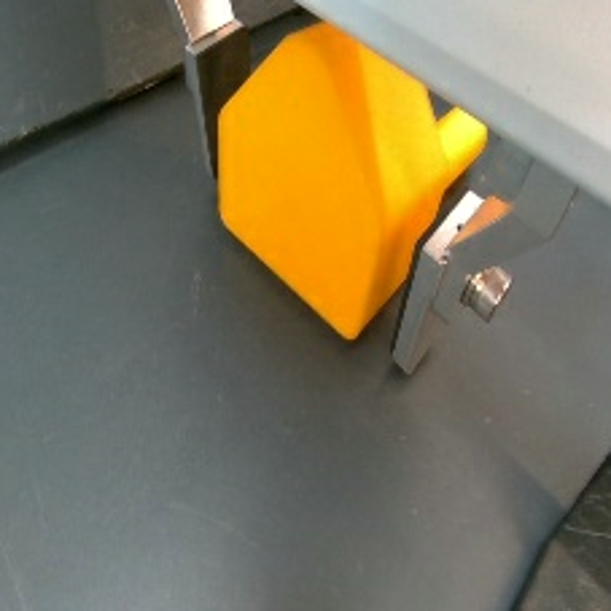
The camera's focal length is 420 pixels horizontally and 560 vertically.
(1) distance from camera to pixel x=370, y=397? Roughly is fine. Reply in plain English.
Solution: Pixel x=370, y=397 lies at roughly 13 cm from the camera.
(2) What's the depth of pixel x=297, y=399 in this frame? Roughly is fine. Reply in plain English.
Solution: The camera sees pixel x=297, y=399 at a depth of 13 cm.
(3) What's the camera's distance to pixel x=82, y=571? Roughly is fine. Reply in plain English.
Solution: Pixel x=82, y=571 lies at roughly 10 cm from the camera.
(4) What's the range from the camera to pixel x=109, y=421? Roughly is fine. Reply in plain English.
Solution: The distance from the camera to pixel x=109, y=421 is 12 cm.
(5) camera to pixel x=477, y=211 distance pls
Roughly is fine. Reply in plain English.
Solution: From where the picture was taken, pixel x=477, y=211 is about 11 cm away.
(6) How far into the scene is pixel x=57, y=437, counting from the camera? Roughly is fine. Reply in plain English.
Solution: The depth at pixel x=57, y=437 is 11 cm.
